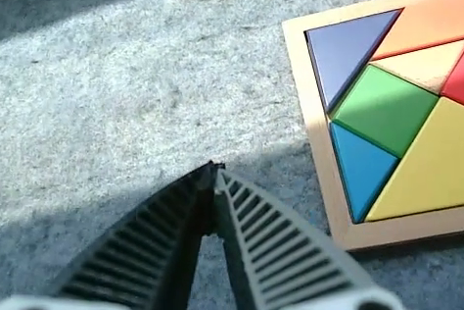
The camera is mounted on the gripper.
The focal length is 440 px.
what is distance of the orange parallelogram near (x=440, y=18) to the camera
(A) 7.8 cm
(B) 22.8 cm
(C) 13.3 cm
(B) 22.8 cm
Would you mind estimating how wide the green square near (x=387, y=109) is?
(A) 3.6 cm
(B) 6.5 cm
(A) 3.6 cm
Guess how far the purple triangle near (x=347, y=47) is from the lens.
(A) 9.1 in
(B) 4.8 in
(A) 9.1 in
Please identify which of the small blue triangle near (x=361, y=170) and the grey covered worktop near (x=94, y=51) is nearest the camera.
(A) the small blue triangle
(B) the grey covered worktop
(A) the small blue triangle
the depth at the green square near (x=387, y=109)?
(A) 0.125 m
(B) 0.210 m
(B) 0.210 m
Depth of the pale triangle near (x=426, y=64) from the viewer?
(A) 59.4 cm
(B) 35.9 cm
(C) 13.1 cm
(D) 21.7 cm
(D) 21.7 cm
